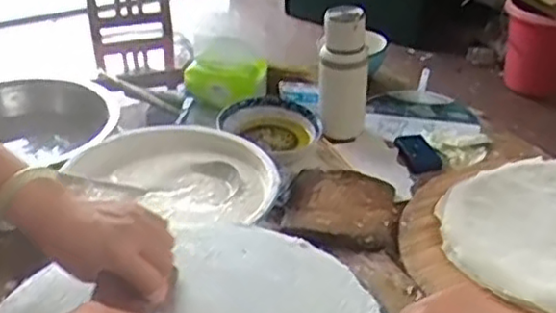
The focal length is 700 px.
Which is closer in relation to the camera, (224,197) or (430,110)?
(224,197)

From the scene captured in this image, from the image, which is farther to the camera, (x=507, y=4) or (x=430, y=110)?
(x=507, y=4)

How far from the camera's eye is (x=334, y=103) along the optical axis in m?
1.196

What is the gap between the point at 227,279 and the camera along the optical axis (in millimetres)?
676

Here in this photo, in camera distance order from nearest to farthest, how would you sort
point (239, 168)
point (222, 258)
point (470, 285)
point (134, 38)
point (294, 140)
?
point (222, 258), point (470, 285), point (239, 168), point (294, 140), point (134, 38)

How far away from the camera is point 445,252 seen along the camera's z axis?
941mm

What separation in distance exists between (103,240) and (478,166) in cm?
75.1

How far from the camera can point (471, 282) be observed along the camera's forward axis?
88.3 centimetres

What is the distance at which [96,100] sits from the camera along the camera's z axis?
114.5cm

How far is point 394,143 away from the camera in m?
1.201

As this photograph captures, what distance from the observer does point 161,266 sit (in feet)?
1.976

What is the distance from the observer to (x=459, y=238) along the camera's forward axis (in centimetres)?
95.6

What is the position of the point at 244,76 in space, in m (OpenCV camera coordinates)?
(-0.058, -0.141, 1.238)

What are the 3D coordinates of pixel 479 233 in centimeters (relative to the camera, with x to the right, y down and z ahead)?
(28.9, 11.0, 98.7)

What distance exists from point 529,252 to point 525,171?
0.597ft

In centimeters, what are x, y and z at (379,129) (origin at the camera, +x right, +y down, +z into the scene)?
(18.6, -4.9, 127.5)

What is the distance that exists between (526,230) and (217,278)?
1.670 ft

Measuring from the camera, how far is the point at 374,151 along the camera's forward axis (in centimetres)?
115.5

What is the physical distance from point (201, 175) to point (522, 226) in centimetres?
46.4

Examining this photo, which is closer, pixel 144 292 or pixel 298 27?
pixel 144 292

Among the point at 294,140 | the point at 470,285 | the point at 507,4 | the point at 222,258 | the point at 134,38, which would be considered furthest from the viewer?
the point at 507,4

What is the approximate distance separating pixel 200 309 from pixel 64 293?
0.137m

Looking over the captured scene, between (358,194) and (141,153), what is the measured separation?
32.1cm
